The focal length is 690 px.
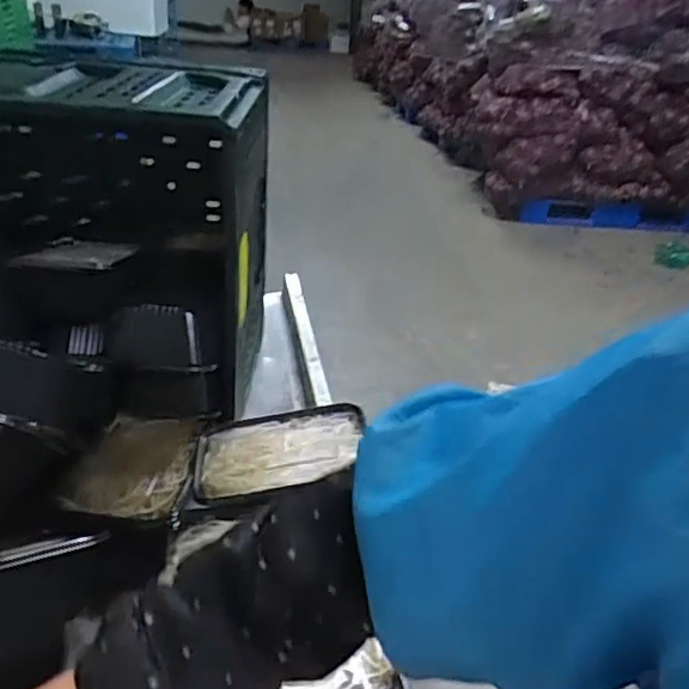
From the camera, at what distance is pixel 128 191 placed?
1068mm

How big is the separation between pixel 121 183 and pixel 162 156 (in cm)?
9.0

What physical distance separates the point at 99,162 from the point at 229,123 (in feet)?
1.355

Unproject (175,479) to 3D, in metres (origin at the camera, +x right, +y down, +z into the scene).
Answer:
(-0.182, 0.145, 0.741)

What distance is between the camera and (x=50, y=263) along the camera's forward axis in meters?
0.798

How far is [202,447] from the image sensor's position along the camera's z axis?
2.547ft

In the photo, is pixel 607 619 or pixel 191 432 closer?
pixel 607 619

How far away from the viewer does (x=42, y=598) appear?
58.1 cm

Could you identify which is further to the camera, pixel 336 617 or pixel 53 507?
pixel 53 507

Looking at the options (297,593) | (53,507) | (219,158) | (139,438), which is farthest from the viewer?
(219,158)

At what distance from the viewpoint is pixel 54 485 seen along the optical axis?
27.01 inches

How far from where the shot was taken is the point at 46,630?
1.913 ft

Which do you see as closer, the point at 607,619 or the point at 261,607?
the point at 607,619

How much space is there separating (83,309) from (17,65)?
338mm

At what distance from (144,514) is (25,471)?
120 millimetres

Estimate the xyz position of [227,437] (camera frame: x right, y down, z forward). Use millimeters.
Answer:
(-131, 104, 774)

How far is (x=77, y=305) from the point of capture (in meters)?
0.821

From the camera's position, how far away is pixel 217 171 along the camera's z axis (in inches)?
40.81

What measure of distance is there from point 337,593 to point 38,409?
1.712ft

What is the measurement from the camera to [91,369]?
76.3 cm

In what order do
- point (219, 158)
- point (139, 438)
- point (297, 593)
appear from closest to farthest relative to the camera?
point (297, 593), point (139, 438), point (219, 158)

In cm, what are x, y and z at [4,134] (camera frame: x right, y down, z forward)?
(-48.9, -30.2, 99.8)

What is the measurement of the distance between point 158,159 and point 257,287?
0.783 feet
